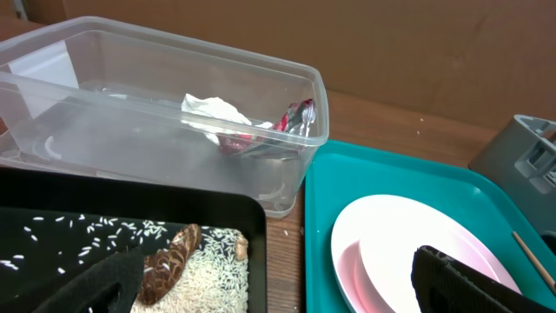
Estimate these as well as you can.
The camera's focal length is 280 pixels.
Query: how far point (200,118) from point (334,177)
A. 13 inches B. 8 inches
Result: B
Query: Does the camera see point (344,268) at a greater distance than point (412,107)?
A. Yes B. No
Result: B
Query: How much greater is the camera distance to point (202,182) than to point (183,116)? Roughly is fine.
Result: 2 inches
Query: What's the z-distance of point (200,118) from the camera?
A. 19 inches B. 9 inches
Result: B
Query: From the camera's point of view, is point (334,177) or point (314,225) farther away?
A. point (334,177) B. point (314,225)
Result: A
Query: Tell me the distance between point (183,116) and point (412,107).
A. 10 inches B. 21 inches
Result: B
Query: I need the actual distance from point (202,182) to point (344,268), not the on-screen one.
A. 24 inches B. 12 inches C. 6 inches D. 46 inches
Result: C
